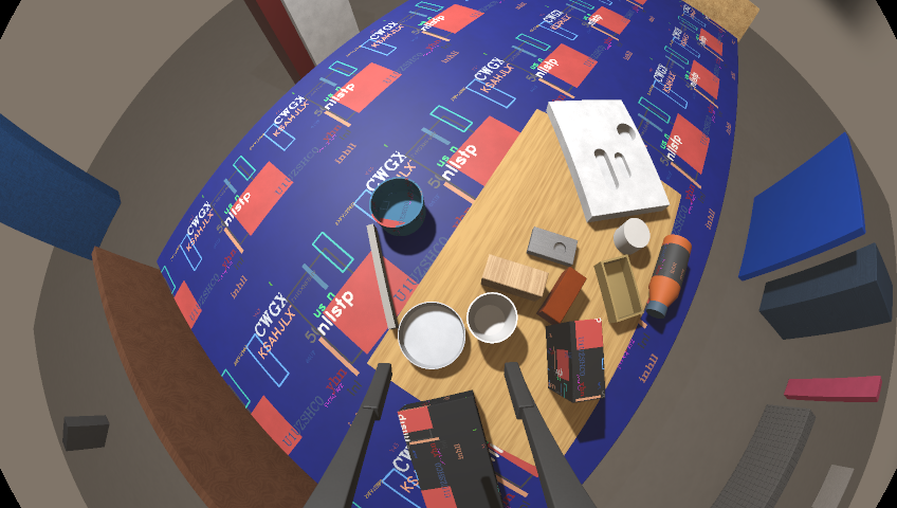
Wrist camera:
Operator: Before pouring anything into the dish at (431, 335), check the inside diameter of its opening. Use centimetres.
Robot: about 8 centimetres
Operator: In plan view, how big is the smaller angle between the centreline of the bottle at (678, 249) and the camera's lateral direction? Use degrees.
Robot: about 59 degrees
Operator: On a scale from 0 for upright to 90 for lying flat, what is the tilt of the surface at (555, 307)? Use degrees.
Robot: about 90 degrees
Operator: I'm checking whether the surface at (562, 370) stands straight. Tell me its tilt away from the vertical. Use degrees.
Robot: about 0 degrees
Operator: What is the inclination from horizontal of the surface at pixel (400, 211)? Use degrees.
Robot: about 0 degrees
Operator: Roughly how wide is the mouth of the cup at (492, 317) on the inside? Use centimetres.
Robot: about 5 centimetres
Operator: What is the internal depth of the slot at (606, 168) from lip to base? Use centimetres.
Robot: about 1 centimetre
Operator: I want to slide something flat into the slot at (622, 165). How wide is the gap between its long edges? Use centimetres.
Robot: about 2 centimetres
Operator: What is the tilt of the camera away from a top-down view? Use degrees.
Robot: about 16 degrees
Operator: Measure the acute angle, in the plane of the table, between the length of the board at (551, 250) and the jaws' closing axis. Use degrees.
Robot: about 19 degrees
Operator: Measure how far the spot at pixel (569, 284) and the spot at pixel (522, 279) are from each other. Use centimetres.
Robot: about 6 centimetres
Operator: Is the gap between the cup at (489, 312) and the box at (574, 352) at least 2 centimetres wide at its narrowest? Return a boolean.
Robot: true
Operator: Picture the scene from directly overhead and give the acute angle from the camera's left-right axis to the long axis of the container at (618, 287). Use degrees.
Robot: about 79 degrees
